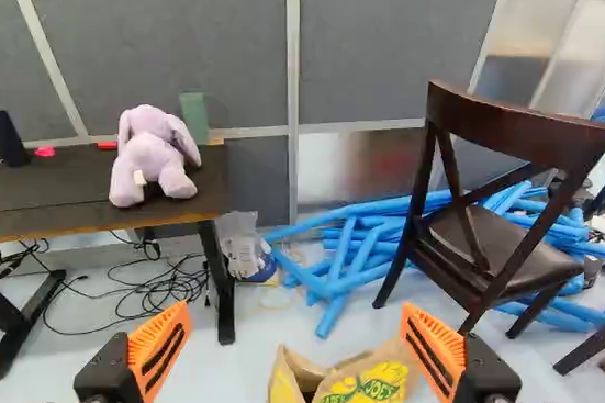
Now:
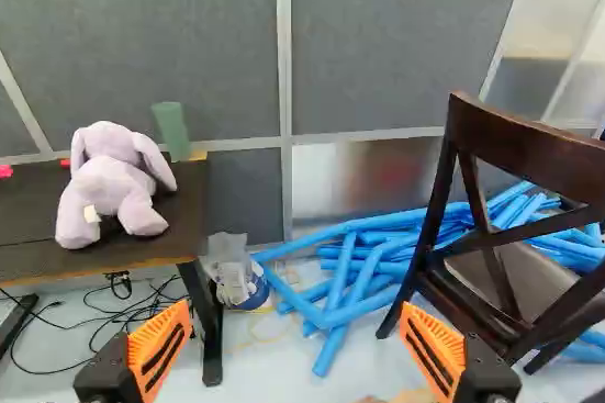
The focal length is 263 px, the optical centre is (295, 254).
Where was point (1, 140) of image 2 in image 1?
[44, 123]
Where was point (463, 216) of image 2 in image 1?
hidden
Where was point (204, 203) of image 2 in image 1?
[225, 176]
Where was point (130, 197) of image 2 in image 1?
[168, 165]
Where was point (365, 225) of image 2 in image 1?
[363, 209]
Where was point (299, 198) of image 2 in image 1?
[304, 183]
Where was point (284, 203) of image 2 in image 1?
[291, 188]
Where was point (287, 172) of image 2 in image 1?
[293, 158]
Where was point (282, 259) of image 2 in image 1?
[288, 241]
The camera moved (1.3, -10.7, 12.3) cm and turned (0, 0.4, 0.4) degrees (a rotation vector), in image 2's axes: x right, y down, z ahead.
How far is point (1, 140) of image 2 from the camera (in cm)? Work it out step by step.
Same point in image 1: (44, 123)
Lens distortion: too large to triangulate
Depth ≈ 81.9 cm
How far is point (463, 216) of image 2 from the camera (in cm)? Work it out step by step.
Same point in image 1: hidden, so can't triangulate
Depth ≈ 136.3 cm
